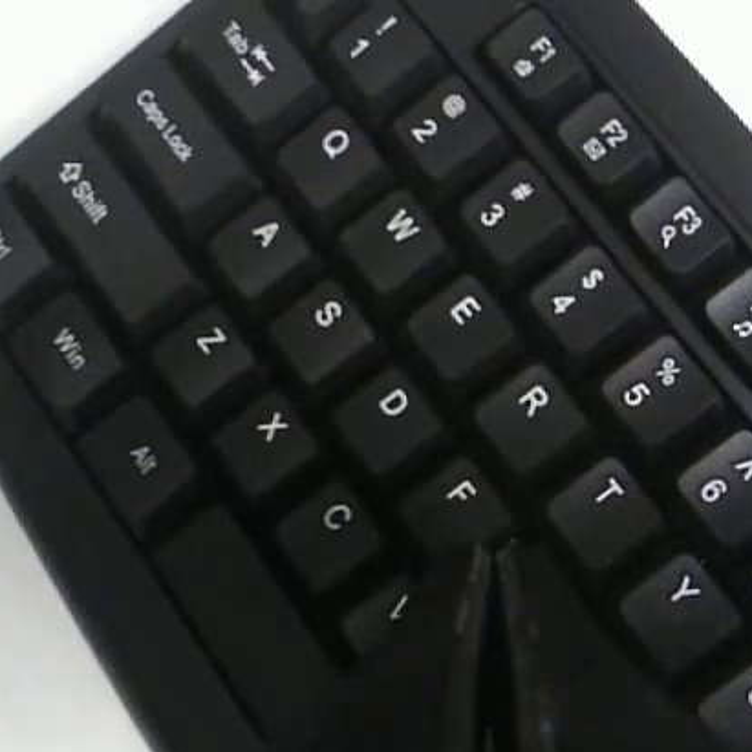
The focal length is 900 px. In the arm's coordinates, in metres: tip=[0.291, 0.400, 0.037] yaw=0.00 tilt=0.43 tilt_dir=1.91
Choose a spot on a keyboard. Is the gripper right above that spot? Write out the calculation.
Keyboard: pixel (357, 288)
Spot straight below the gripper: (510, 621)
Gap right in the image ≈ -0.028 m
Gap up in the image ≈ 0.054 m
Image right, in the arm's axes = (cos(yaw), sin(yaw)) = (cos(0.00), sin(0.00)) = (1.000, 0.000)
Image up, in the arm's axes = (-sin(yaw), cos(yaw)) = (0.000, 1.000)
Move = gap right × image right + gap up × image up = -0.028 × (1.000, 0.000) + 0.054 × (0.000, 1.000) = (-0.028, 0.054) m
Goal = tip + move = (0.291, 0.400) + (-0.028, 0.054) = (0.263, 0.454) m
Length of the move = √((-0.028)² + 0.054²) = 0.061 m
Lined up (within 0.02 m)? 0.061 ≥ 0.02, so no
